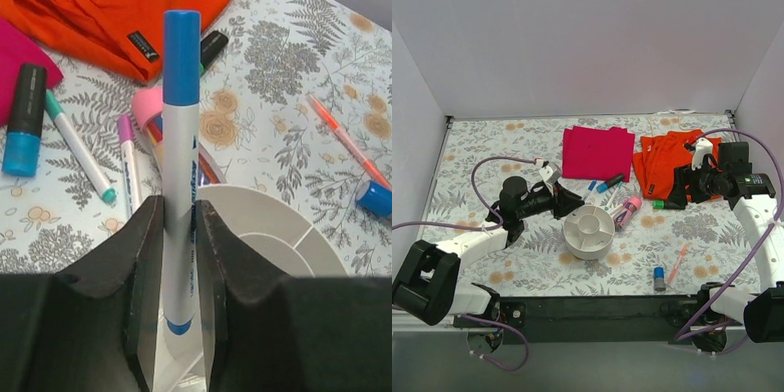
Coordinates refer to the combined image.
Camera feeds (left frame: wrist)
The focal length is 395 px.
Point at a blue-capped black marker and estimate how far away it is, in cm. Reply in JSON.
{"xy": [23, 120], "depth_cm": 32.4}
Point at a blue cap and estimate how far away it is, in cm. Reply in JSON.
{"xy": [181, 60], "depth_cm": 12.7}
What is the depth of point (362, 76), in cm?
53.1
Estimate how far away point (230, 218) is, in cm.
27.1
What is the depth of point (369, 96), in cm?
51.1
